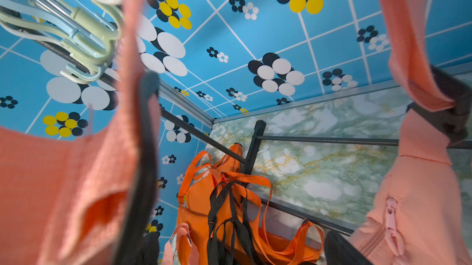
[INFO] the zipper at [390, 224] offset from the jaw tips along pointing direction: 100 mm
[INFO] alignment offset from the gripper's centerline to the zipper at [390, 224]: 196 mm right, then 108 mm down
